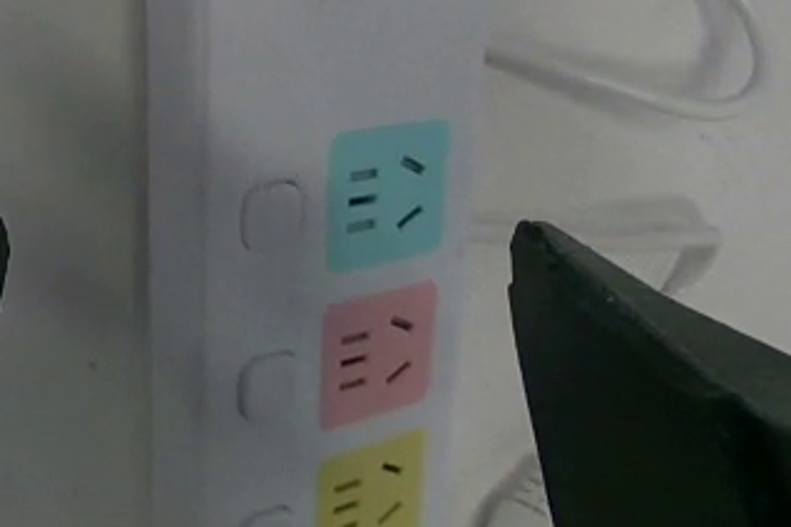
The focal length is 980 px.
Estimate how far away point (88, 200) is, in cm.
24.2
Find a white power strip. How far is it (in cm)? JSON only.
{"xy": [314, 58], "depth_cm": 21.7}
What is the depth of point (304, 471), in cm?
24.5
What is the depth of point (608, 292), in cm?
11.1
